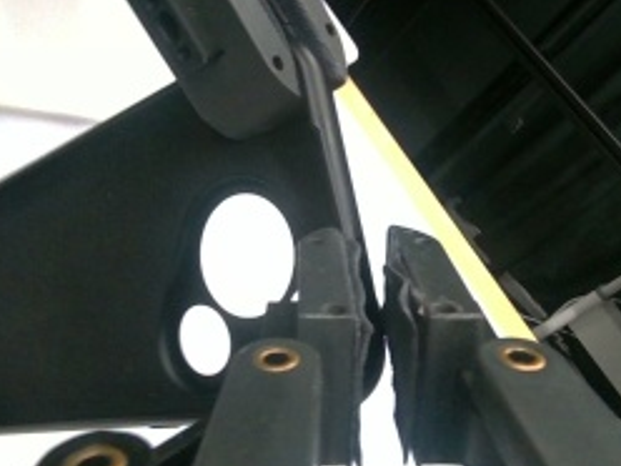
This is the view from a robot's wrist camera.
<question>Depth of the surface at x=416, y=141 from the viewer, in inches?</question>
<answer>65in</answer>
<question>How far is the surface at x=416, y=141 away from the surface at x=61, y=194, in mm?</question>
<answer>1581mm</answer>
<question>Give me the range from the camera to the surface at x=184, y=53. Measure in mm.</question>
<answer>88mm</answer>
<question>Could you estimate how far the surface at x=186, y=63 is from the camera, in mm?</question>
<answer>89mm</answer>
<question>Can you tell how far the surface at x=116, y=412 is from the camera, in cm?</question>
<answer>13cm</answer>
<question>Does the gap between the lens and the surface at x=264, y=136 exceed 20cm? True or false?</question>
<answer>false</answer>
